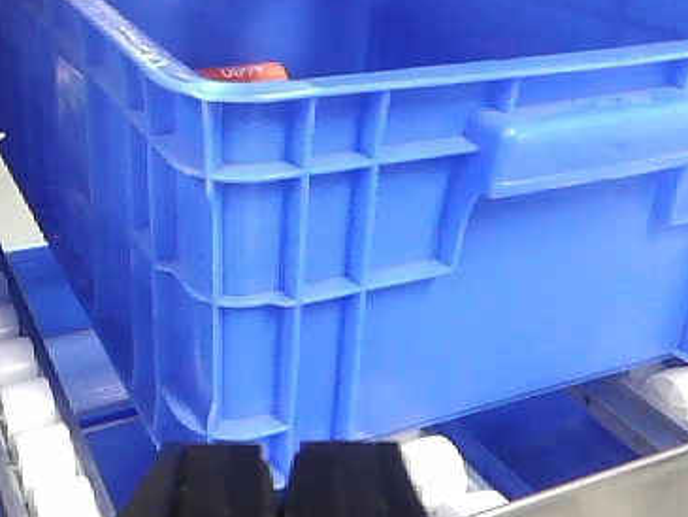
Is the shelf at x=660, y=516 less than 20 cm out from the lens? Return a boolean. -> False
